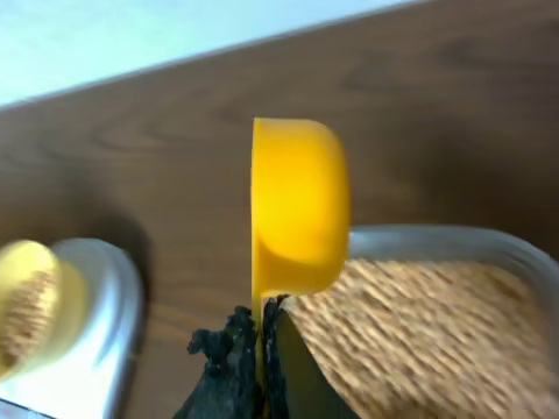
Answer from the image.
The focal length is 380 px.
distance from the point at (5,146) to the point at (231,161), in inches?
Somewhere around 16.7 inches.
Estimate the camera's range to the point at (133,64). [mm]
505 millimetres, roughly.
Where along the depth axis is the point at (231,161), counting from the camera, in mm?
About 391 millimetres from the camera.
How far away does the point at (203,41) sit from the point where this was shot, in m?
It's about 0.462 metres away.
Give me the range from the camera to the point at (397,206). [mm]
313 millimetres.
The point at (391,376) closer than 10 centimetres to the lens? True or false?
false
